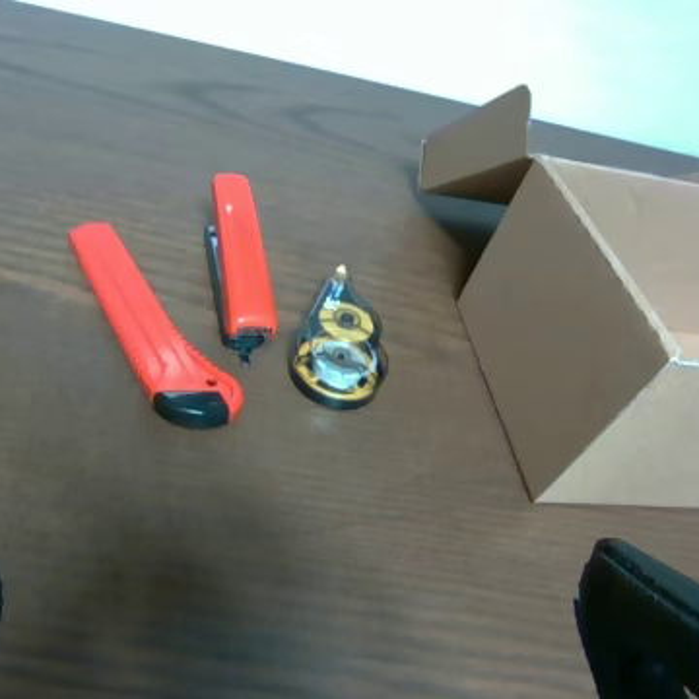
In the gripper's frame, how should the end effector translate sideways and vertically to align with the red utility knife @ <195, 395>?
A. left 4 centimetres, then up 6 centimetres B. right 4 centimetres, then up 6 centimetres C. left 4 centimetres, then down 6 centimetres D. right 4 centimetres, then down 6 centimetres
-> C.
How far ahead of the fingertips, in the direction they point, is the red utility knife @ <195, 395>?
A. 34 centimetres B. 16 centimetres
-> B.
